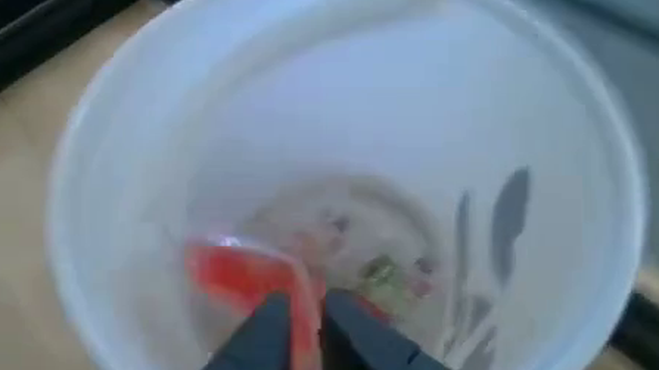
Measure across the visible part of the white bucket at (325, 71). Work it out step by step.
Actual size ≈ 14.2 cm
Edge pixels: (52, 185), (644, 183)
Size in pixels = √((644 − 52)² + (185 − 183)²) = 592 px
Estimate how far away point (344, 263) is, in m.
0.210
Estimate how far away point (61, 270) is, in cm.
11.6
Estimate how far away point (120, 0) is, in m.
0.325
